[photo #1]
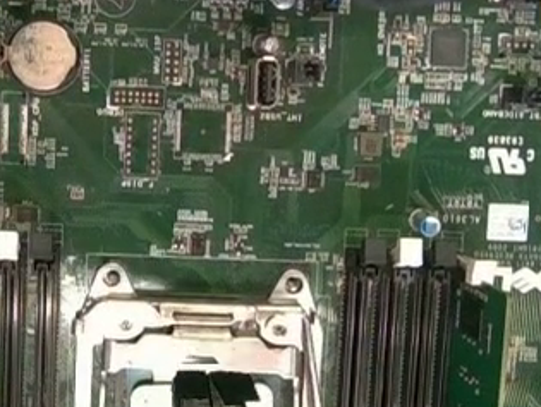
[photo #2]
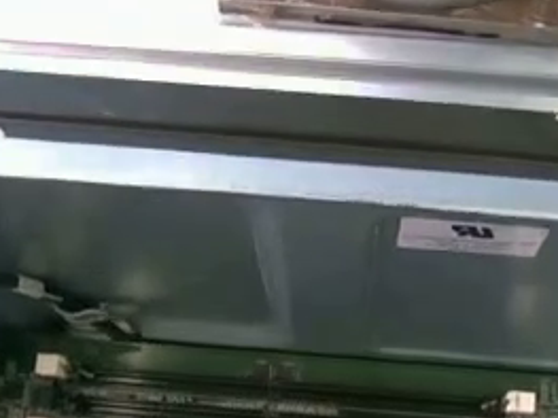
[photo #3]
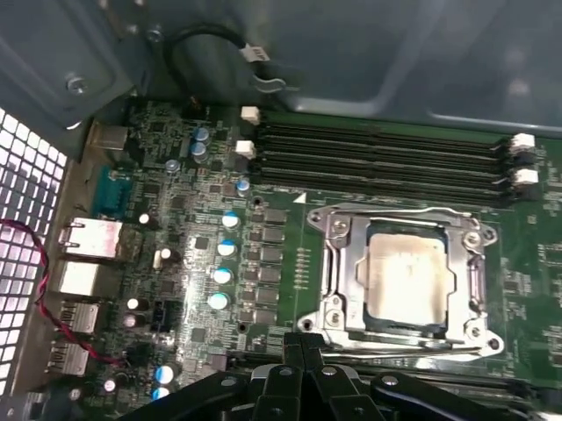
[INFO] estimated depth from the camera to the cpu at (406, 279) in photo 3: 6.9 inches.
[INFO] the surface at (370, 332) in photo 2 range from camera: 10.0 inches.
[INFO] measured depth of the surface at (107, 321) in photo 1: 8.1 inches.
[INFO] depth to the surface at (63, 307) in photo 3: 6.3 inches.
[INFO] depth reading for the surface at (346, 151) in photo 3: 7.8 inches.
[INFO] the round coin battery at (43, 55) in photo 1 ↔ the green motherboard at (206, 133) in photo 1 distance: 2.1 inches.
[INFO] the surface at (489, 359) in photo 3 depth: 6.8 inches.
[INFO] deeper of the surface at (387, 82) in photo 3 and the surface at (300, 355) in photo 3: The surface at (387, 82) in photo 3.
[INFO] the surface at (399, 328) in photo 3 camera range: 6.8 inches.
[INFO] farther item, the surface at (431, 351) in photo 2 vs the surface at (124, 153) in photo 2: The surface at (431, 351) in photo 2.
